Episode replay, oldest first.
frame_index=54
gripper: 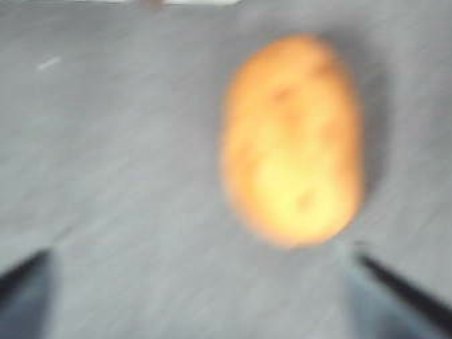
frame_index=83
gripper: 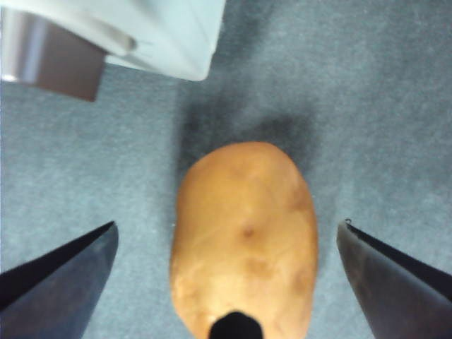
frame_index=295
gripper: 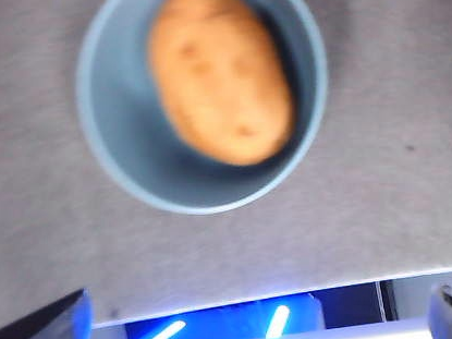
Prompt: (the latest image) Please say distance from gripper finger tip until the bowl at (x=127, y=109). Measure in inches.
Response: 6.7

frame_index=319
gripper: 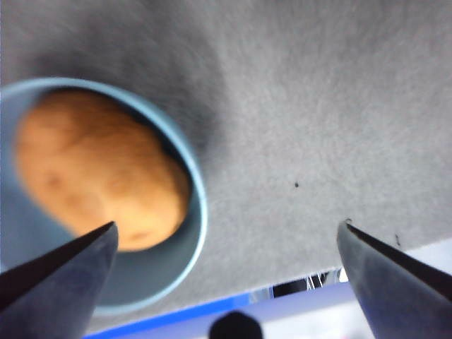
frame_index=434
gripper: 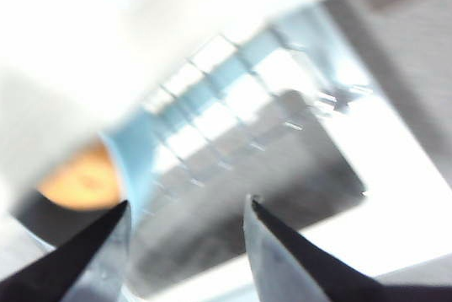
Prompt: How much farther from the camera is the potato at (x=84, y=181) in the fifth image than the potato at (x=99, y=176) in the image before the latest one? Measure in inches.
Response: 2.1

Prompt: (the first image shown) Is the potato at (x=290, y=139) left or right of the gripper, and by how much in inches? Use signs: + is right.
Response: 1.5

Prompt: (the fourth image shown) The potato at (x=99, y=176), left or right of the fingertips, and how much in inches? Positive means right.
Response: -2.3

